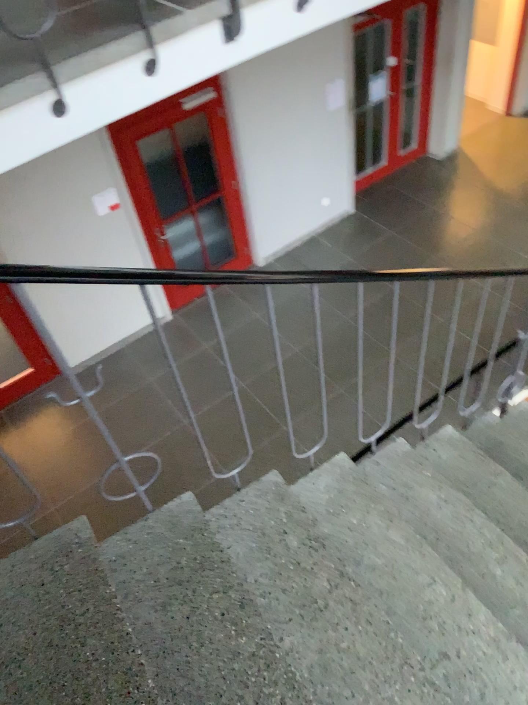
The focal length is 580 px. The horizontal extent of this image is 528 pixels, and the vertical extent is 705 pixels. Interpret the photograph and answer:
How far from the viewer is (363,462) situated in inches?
86.9

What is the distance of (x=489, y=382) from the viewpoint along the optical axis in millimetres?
2652

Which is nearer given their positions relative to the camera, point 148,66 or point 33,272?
point 33,272

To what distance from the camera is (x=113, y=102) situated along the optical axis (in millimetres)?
1646

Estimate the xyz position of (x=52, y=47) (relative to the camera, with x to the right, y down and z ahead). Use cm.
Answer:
(-56, -79, 154)

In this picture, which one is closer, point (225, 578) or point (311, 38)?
point (225, 578)

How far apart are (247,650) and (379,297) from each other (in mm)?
1024

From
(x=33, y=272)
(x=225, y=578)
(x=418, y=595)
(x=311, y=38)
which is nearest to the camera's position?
(x=33, y=272)

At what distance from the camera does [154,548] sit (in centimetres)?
164

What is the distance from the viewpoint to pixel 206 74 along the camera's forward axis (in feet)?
5.86

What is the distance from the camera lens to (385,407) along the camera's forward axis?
207 cm

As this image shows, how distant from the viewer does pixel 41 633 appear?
137cm

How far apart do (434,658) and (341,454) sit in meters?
0.71

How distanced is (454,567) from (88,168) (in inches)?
166

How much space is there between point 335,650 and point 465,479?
3.42ft

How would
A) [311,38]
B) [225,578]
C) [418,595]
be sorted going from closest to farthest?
[225,578] → [418,595] → [311,38]

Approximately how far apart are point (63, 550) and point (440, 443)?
1620 mm

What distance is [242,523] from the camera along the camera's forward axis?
6.08 feet

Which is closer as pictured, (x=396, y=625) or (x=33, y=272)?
(x=33, y=272)

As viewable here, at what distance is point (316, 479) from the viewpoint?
2.06m

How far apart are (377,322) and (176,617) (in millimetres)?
1007

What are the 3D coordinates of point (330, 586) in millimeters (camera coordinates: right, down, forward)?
(197, 706, 1705)

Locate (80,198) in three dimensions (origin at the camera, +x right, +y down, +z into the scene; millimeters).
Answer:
(-1562, -1251, 4969)
